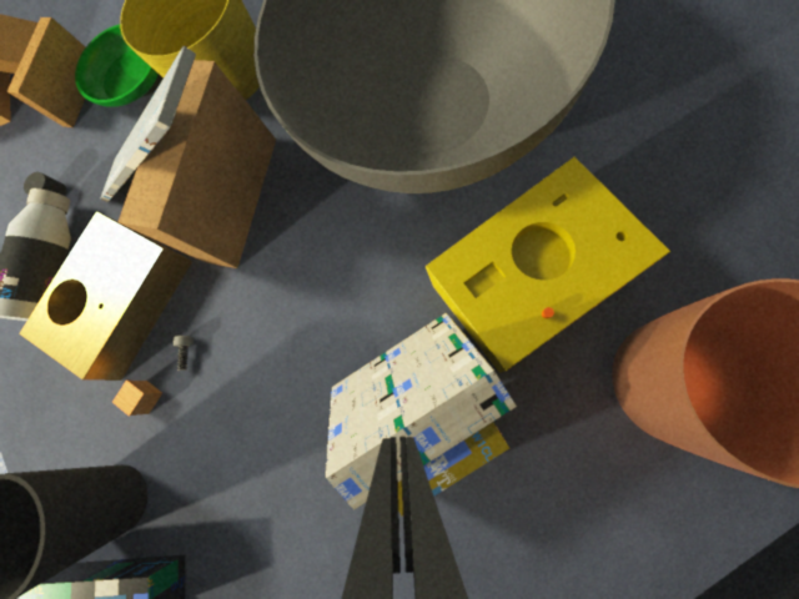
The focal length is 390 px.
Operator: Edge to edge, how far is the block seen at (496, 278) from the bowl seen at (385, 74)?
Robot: Approx. 0.8 inches.
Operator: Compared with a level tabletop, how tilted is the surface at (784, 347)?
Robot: Approx. 88 deg.
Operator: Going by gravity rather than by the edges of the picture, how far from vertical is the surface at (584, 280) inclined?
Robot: Approx. 90 deg.
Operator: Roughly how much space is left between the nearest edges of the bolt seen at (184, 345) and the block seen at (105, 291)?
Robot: Approx. 1.3 inches.
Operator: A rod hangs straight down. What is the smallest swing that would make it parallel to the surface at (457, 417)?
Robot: Approx. 57 deg.
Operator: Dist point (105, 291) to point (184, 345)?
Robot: Approx. 3.1 inches.
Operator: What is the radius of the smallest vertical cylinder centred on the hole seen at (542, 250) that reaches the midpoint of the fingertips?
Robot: Approx. 4.9 inches.
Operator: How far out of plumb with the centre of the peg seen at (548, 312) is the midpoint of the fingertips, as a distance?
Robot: Approx. 3.7 inches.
